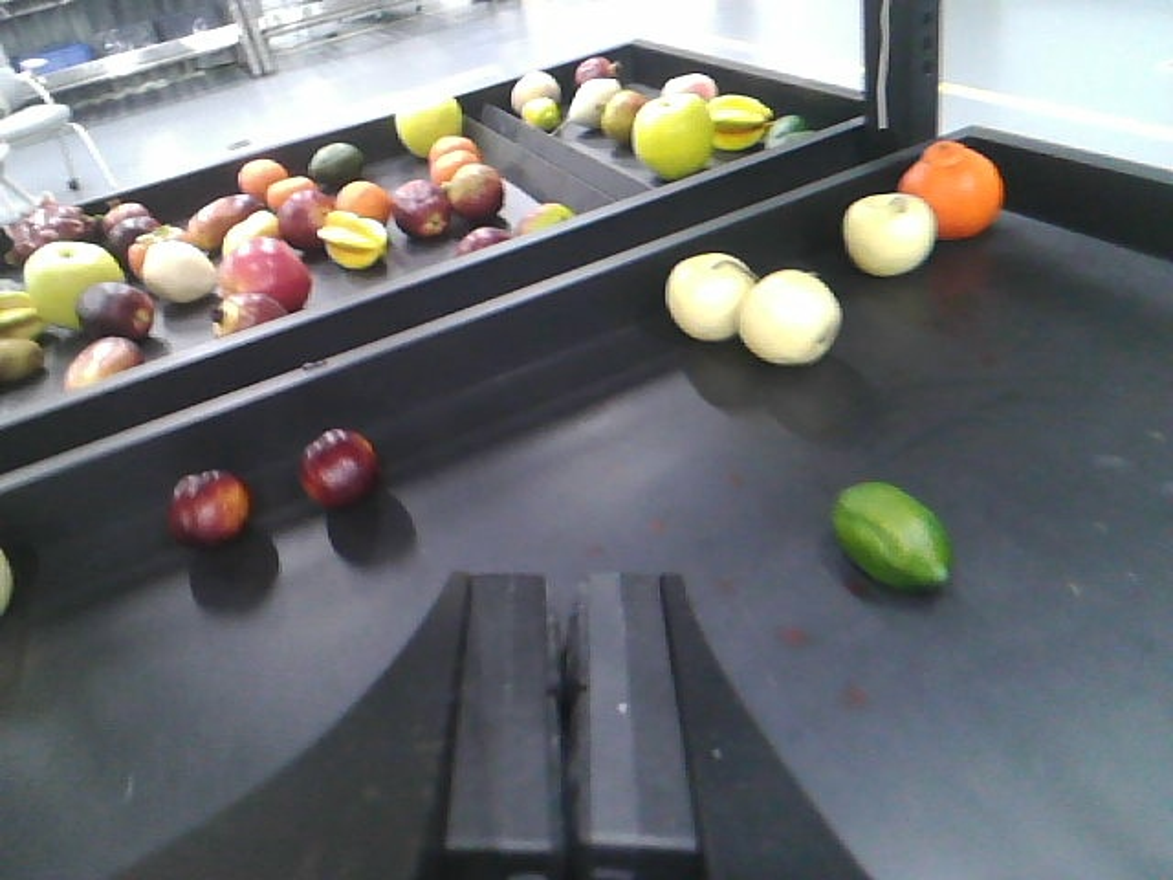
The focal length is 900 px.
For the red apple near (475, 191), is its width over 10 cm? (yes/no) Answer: no
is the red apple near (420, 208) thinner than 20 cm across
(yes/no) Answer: yes
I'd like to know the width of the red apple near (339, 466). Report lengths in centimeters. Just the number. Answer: 6.4
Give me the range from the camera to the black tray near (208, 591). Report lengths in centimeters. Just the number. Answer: 70.1
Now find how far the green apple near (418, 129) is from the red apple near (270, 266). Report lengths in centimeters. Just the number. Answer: 53.8
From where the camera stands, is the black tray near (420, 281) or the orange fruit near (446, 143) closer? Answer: black tray
